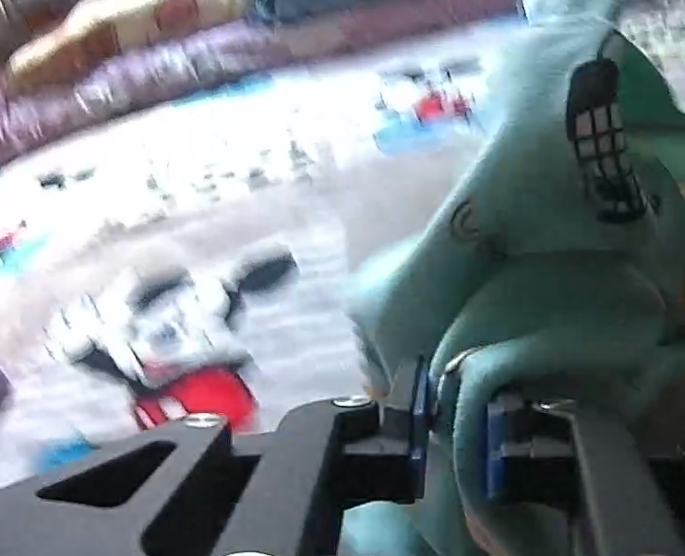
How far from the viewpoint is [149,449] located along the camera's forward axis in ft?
0.30

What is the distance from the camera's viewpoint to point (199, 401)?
17.22 inches

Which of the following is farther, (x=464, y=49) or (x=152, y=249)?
(x=464, y=49)

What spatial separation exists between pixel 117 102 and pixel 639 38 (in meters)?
0.96

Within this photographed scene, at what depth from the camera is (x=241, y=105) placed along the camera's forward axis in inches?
43.50

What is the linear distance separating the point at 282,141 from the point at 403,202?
1.040ft

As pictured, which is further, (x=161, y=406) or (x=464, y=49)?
(x=464, y=49)

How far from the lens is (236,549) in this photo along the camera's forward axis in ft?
0.23

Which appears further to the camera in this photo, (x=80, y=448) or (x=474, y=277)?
(x=80, y=448)

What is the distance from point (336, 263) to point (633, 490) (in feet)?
1.55

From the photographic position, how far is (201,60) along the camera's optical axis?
4.163 ft

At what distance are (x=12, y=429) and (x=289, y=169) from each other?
43.0cm

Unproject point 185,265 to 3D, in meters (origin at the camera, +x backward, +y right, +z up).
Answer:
(-0.629, -0.147, 0.010)

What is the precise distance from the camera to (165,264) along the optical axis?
0.64 meters

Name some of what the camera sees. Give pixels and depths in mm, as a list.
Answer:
- bed [228, 191]: 761 mm

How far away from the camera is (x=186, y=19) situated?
1.34 m

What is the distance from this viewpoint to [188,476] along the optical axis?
0.08 metres

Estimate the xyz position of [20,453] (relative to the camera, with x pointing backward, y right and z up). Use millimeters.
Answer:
(-437, -229, -125)
